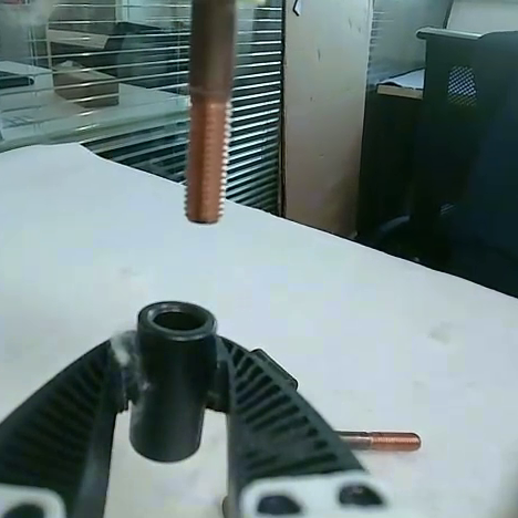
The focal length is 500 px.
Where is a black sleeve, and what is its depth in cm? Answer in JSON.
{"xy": [174, 389], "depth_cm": 11.5}
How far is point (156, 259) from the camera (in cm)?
45.5
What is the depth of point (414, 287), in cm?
41.7
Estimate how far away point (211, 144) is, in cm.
10.0
